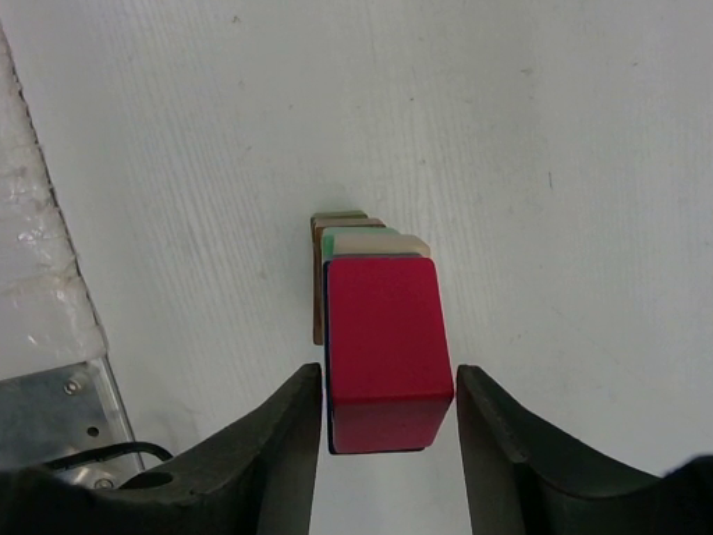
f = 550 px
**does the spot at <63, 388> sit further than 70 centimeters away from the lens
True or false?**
False.

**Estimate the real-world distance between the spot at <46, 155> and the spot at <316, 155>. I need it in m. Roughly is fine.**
Approx. 0.14 meters.

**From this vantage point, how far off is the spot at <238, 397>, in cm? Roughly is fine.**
Approx. 33 centimeters.

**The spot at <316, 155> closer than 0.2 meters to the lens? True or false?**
False.

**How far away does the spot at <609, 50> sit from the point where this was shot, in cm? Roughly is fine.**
Approx. 31 centimeters.

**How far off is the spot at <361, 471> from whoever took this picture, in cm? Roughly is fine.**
Approx. 34 centimeters.

